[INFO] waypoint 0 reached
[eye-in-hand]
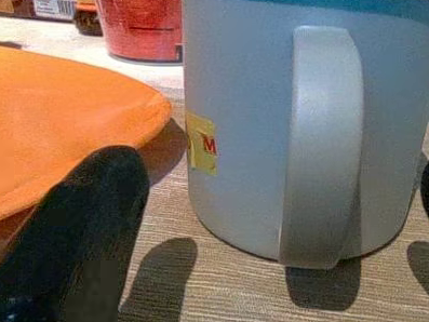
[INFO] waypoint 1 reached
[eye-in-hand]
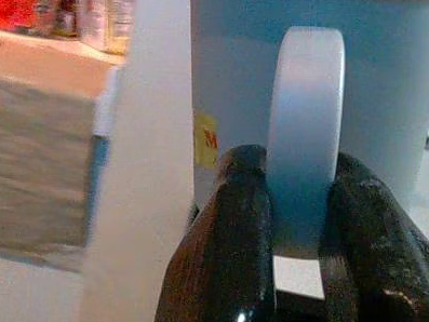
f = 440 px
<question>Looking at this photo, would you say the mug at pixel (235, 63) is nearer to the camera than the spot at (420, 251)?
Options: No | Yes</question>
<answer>No</answer>
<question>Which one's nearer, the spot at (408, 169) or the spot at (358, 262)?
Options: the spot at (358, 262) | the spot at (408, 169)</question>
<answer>the spot at (358, 262)</answer>
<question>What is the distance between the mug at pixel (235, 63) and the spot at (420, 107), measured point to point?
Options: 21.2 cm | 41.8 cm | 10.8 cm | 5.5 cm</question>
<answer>5.5 cm</answer>
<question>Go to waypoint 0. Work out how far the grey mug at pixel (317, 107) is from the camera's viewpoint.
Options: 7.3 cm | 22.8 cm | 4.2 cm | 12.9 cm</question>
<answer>7.3 cm</answer>
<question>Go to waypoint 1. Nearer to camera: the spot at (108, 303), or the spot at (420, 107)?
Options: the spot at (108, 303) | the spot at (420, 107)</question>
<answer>the spot at (420, 107)</answer>
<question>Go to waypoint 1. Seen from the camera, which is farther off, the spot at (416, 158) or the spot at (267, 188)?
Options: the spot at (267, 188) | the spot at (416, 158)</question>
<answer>the spot at (416, 158)</answer>
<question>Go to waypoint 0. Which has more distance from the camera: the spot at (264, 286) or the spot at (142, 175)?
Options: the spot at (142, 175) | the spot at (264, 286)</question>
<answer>the spot at (264, 286)</answer>
